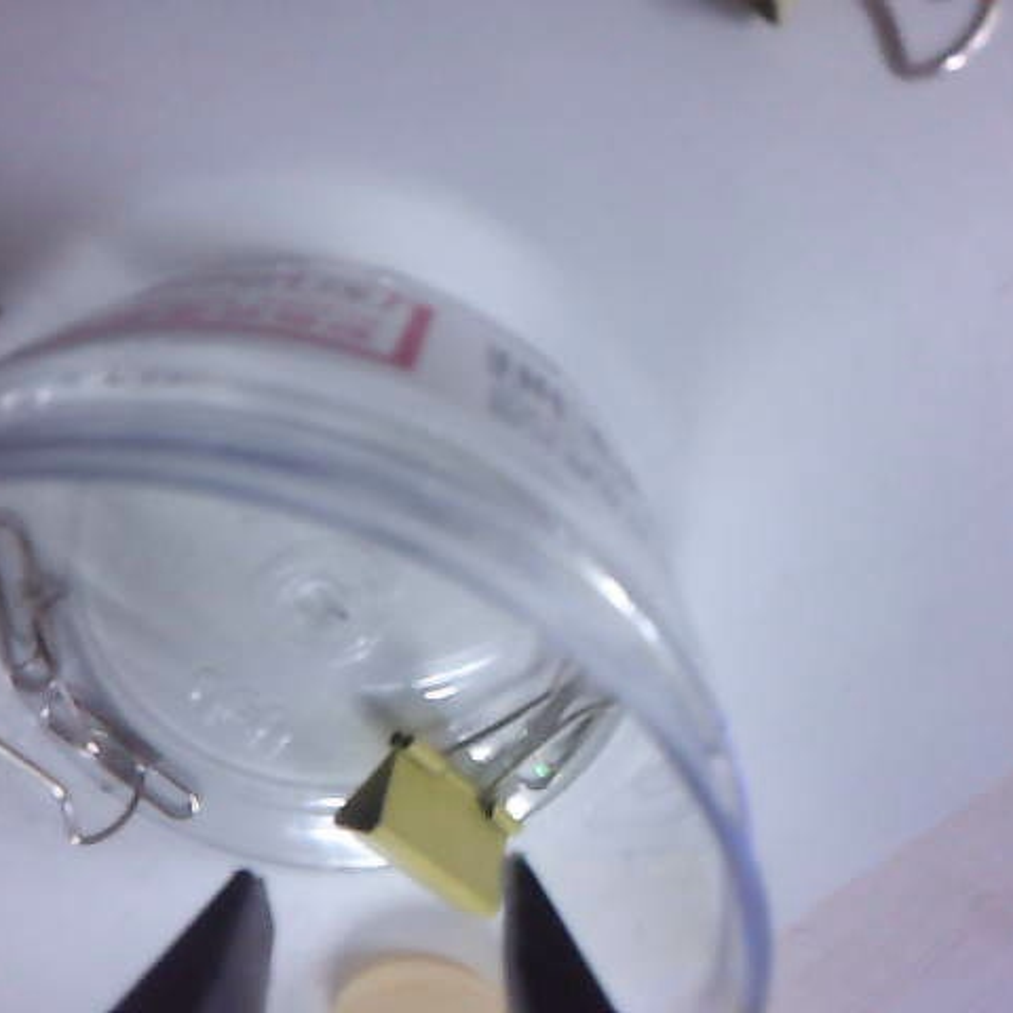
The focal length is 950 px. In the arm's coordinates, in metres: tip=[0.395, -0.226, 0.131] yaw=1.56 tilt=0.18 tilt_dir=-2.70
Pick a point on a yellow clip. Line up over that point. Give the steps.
Yellow clip: at (431, 828)
Spot straight below the gripper: (444, 661)
Gap right in the picture ~ 0.000 m
Gap up in the picture ~ -0.021 m
Picture right, in the arm's axes = (cos(yaw), sin(yaw)) = (cos(1.56), sin(1.56)) = (0.011, 1.000)
Picture up, in the arm's axes = (-sin(yaw), cos(yaw)) = (-1.000, 0.011)
Move = gap right * picture right + gap up * picture up = 0.000 * (0.011, 1.000) + (-0.021) * (-1.000, 0.011) = (0.021, 0.000) m
Goal = tip + move = (0.395, -0.226) + (0.021, 0.000) = (0.416, -0.226) m
Length of the move = sqrt(0.021**2 + 0.000**2) = 0.021 m
Lined up already (within 0.02 m)? 0.021 >= 0.02, so no
